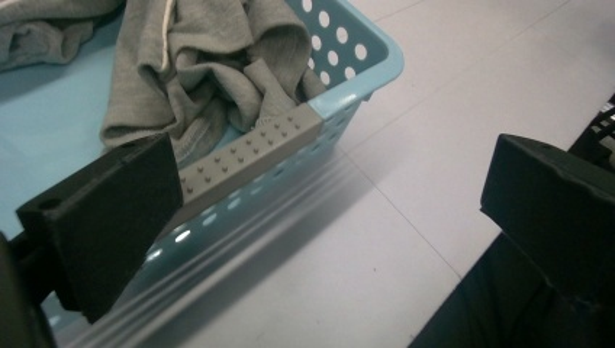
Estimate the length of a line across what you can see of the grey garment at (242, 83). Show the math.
True size ≈ 13.0 cm
Edges: (112, 83), (321, 83)
Size in the image = 321 - 112 = 209 px
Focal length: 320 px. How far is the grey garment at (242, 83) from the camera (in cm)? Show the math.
Depth = focal length · true size / size in the image = 320 · 13.0 / 209 = 19.9 cm
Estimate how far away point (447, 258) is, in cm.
19.5
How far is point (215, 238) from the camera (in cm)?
17.2
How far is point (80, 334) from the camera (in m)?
0.14
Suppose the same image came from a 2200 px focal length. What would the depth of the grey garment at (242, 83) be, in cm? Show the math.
Depth = focal length · true size / size in the image = 2200 · 13.0 / 209 = 136.8 cm
